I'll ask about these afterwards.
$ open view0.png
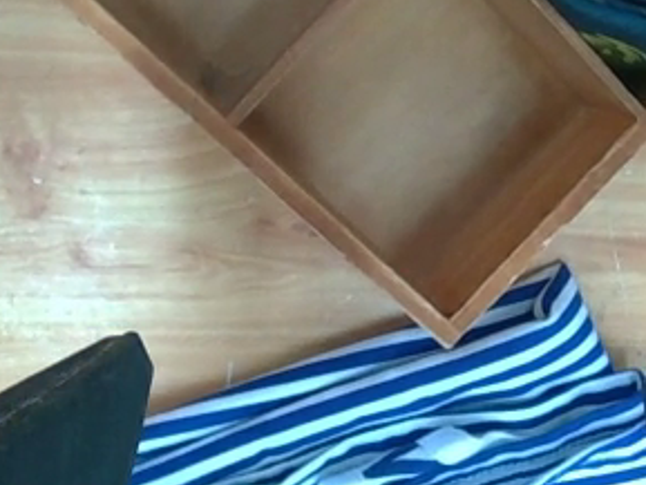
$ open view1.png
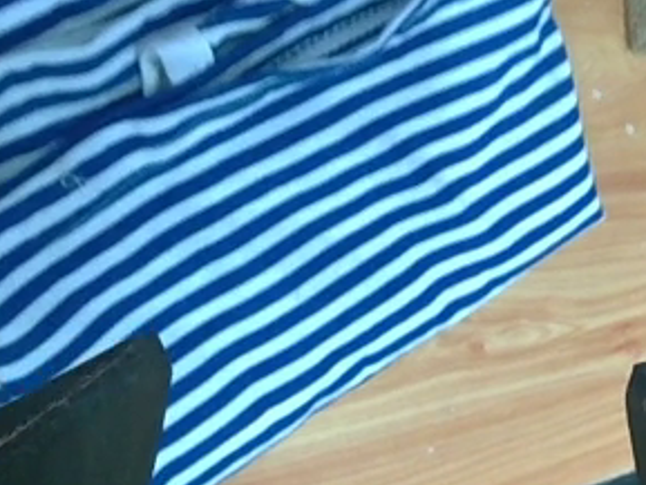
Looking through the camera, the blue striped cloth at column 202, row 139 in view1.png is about 24.4 cm away.
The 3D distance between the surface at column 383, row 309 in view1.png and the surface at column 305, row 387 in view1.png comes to 3.4 cm.
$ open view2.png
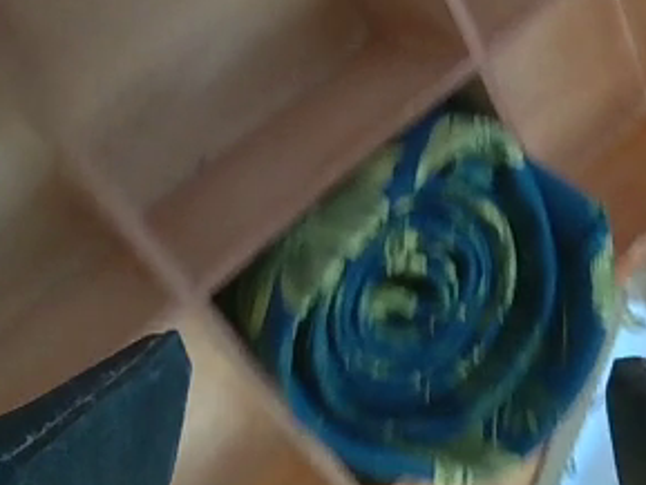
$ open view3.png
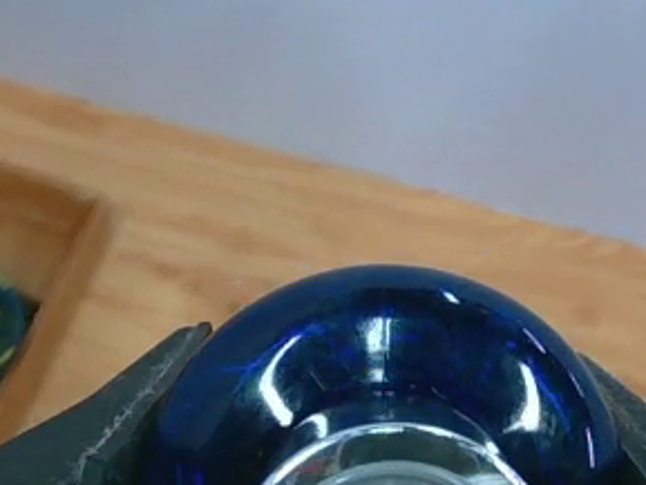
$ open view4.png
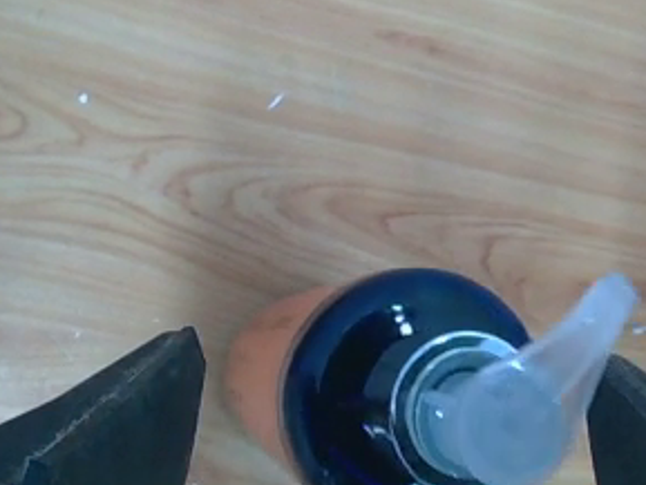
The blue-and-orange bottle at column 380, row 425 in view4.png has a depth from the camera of 15.5 cm.
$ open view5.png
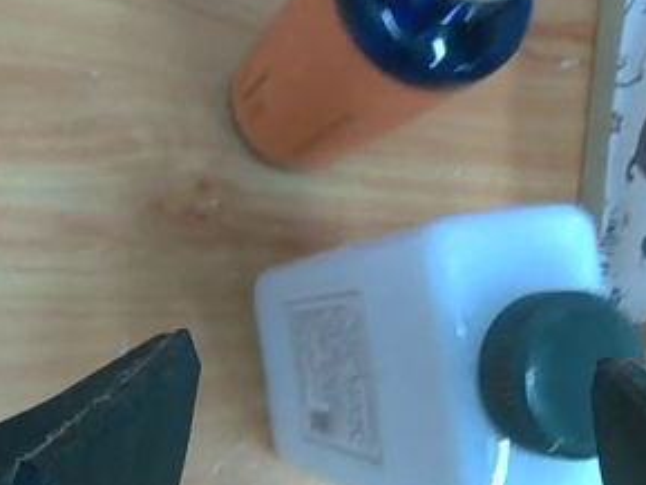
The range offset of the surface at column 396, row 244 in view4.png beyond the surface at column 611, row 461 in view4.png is 18.4 cm.
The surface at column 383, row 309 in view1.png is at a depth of 27.3 cm.
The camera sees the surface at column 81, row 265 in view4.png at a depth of 29.4 cm.
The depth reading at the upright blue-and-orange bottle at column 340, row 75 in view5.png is 24.3 cm.
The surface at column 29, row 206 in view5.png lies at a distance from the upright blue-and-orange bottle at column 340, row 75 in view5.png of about 13.5 cm.
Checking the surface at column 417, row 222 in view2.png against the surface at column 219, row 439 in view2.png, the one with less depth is the surface at column 417, row 222 in view2.png.
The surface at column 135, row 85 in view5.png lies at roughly 33.2 cm from the camera.
